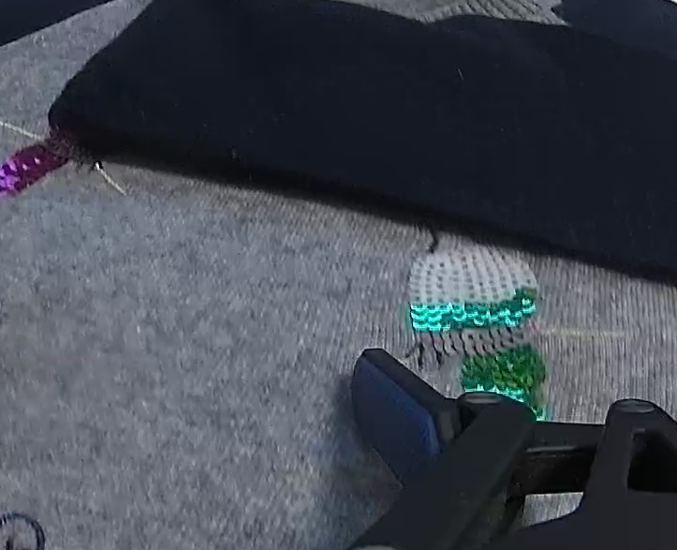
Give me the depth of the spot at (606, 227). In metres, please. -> 0.181 metres.
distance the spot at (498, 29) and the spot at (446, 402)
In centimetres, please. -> Around 17.4 centimetres.
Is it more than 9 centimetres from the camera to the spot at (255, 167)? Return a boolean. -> true
